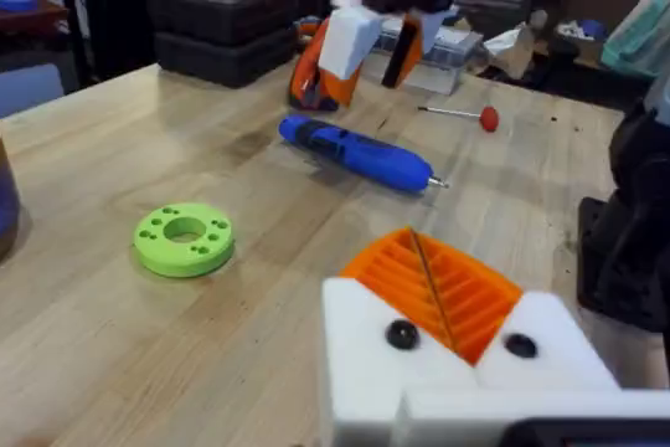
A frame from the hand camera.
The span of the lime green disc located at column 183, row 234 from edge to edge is 3.3 in.
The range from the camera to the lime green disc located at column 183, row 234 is 17.1 in.
